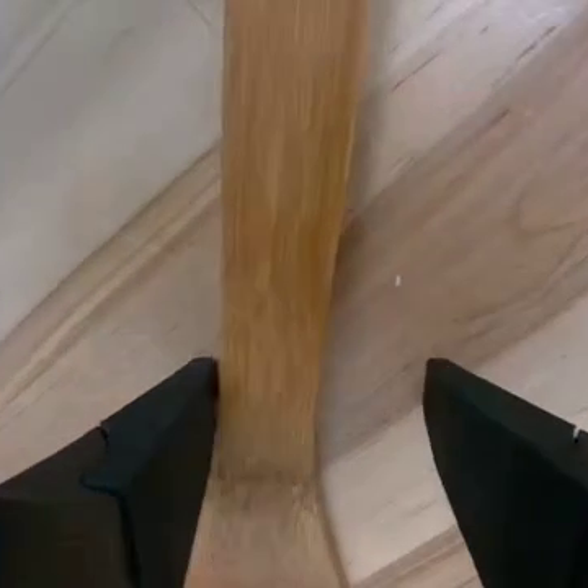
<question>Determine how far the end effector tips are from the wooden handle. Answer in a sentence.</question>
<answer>The gap between the jaw tips and the wooden handle is about 66 millimetres.</answer>
